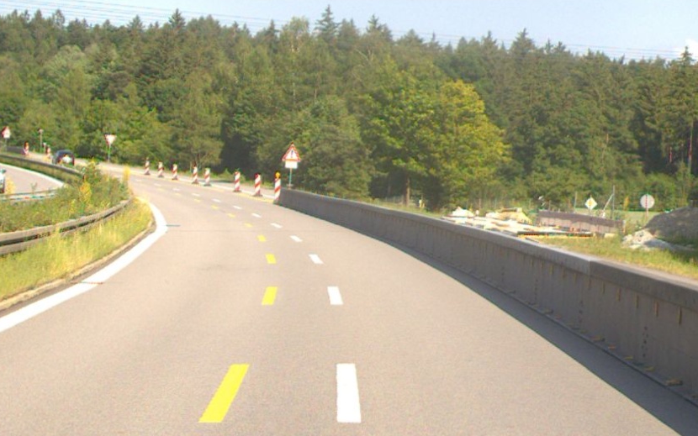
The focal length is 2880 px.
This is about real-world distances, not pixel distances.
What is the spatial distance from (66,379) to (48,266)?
16466 millimetres

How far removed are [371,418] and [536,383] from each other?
3333mm

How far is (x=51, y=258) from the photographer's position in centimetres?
4258

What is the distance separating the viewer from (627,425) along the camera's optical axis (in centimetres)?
1809

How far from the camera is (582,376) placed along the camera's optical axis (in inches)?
879

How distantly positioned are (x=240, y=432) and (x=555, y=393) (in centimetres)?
386

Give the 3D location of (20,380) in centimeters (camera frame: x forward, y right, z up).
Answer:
(2190, -249, -122)

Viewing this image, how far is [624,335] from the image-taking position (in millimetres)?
27586

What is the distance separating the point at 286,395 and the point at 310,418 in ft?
5.68

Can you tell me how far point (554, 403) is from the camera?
1979 centimetres

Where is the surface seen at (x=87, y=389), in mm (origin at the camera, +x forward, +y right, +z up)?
(20986, -1905, -1236)

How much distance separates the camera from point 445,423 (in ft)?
59.7

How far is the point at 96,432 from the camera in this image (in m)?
17.4

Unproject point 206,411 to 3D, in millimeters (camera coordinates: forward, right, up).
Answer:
(19123, -946, -1272)

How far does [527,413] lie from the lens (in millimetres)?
19045

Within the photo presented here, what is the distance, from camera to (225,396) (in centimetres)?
2020
